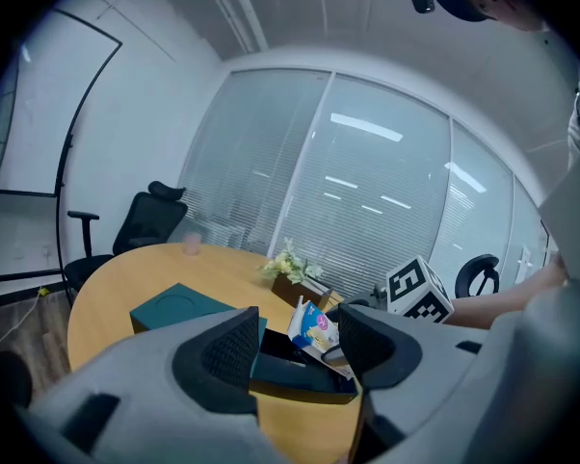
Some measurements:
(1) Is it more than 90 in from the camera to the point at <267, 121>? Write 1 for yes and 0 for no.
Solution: 0
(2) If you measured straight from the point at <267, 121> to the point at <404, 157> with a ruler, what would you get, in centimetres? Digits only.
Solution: 103
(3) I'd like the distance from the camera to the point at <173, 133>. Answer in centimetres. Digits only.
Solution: 95
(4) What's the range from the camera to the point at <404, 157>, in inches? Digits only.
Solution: 31
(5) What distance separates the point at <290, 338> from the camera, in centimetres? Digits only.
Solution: 18
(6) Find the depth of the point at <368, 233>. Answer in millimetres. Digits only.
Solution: 850
